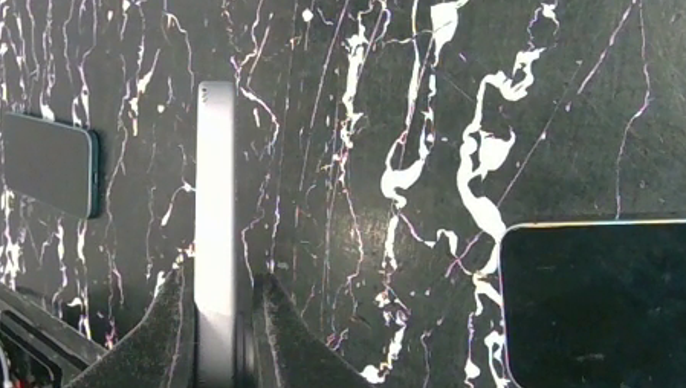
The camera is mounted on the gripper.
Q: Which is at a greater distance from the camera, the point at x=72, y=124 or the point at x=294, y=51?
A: the point at x=72, y=124
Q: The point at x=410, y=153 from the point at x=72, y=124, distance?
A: roughly 311 mm
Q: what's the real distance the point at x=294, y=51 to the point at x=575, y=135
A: roughly 153 mm
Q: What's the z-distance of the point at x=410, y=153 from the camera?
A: roughly 319 mm
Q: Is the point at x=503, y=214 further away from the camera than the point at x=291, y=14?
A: no
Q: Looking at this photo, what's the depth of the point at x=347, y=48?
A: roughly 336 mm
